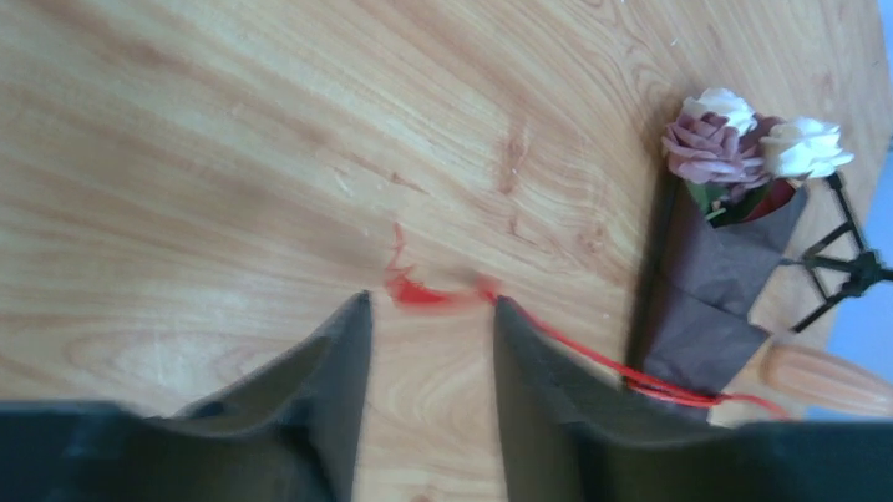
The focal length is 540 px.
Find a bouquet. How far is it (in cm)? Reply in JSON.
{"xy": [740, 152], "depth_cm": 31.7}
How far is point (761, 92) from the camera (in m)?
0.437
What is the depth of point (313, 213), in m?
0.189
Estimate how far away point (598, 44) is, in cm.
27.9
